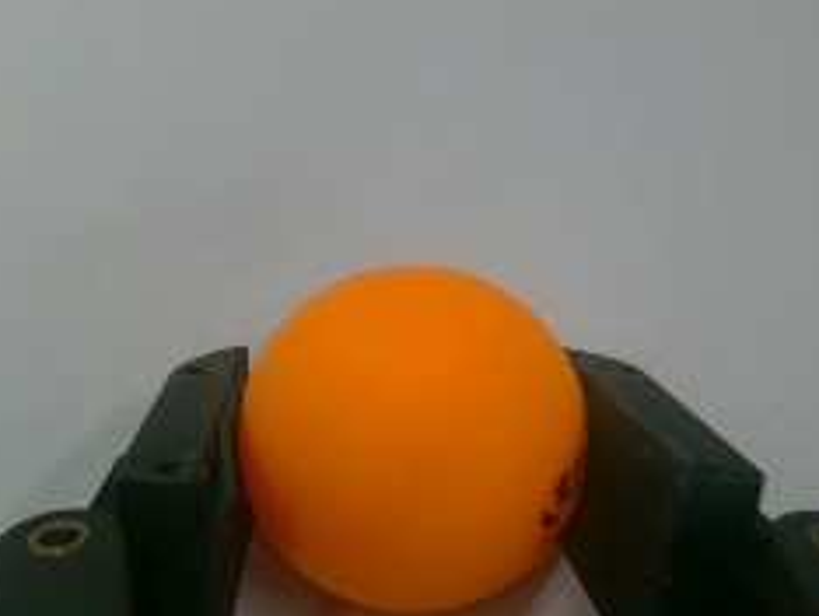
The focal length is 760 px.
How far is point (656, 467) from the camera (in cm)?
7.6
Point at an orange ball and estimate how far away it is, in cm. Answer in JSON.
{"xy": [428, 425], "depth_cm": 7.8}
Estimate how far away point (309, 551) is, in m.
0.082
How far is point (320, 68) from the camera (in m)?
0.155
